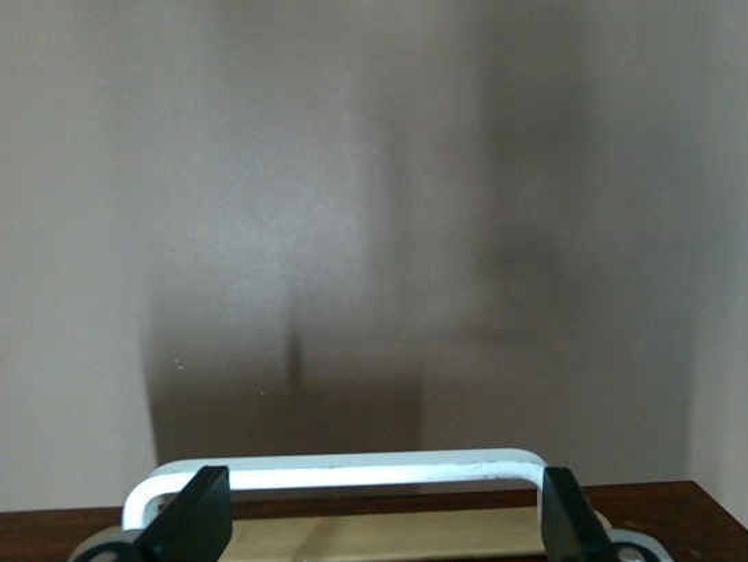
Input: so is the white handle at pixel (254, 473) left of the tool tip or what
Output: Yes
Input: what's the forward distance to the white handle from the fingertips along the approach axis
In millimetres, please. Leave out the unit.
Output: 31
